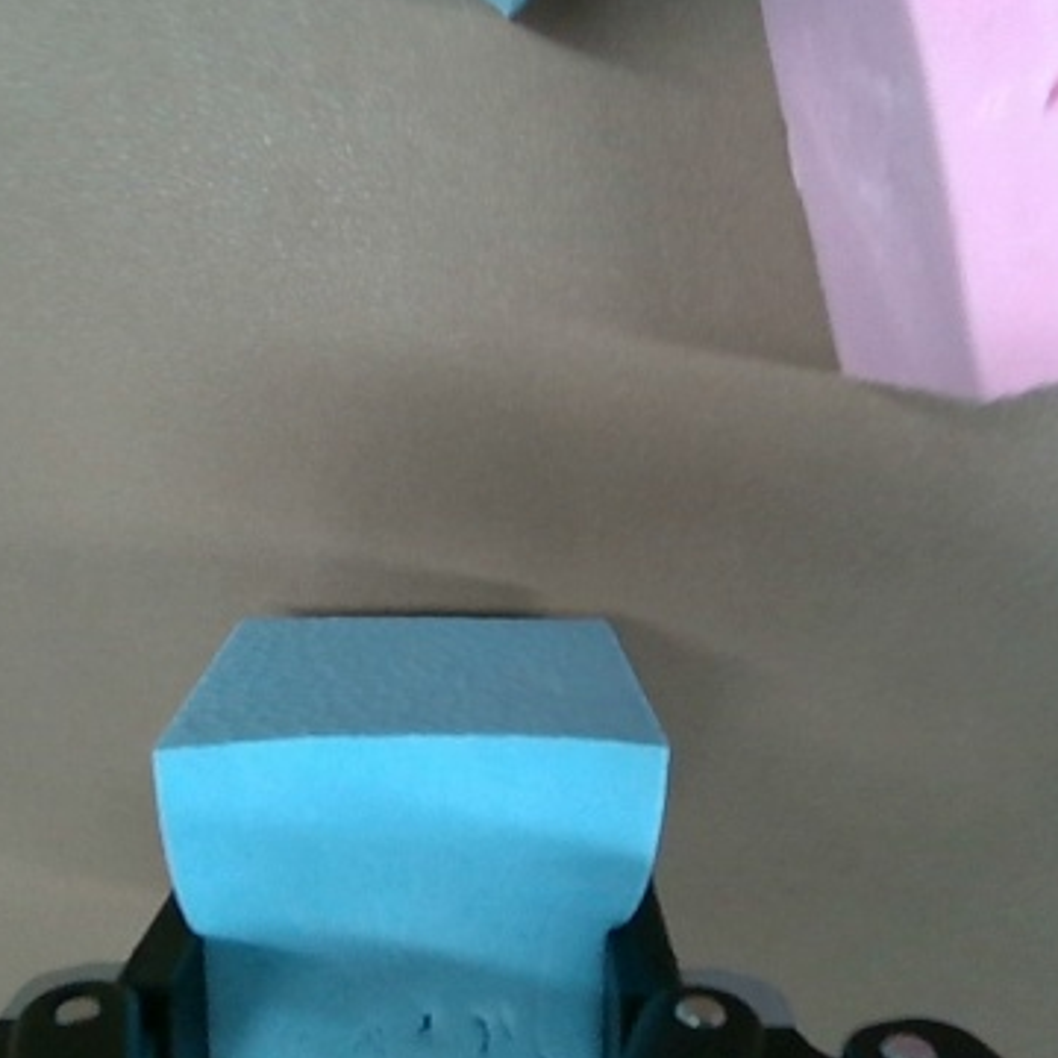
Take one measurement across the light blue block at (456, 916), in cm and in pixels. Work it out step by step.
True span ≈ 5.1 cm
Opposite edges: (189, 916), (624, 916)
Span in the image = 624 − 189 = 435 px
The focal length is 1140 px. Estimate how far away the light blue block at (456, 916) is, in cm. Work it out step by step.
Depth = focal length × true span ÷ span in the image = 1140 × 5.1 ÷ 435 = 13.4 cm
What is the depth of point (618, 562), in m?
0.200
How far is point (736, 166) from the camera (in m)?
0.188
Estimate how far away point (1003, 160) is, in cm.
13.0
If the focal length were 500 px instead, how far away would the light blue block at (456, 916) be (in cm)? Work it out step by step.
Depth = focal length × true span ÷ span in the image = 500 × 5.1 ÷ 435 = 5.9 cm
